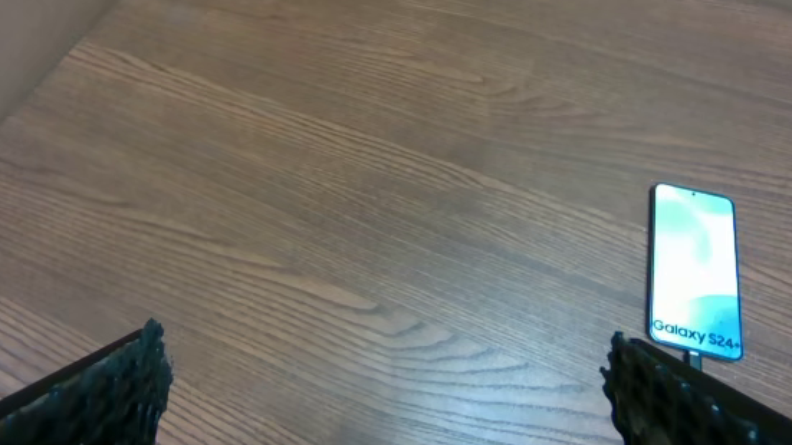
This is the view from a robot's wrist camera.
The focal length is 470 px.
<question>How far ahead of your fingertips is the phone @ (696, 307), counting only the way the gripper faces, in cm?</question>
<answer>About 24.9cm along the axis.</answer>
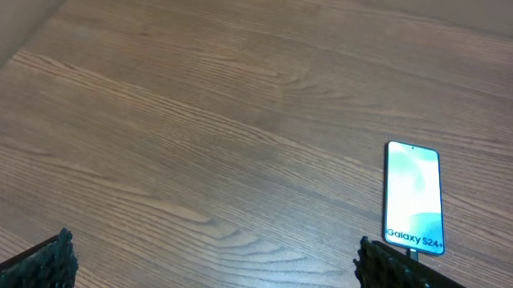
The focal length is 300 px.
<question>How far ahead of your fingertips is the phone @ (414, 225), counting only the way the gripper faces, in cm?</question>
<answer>About 24.4cm along the axis.</answer>
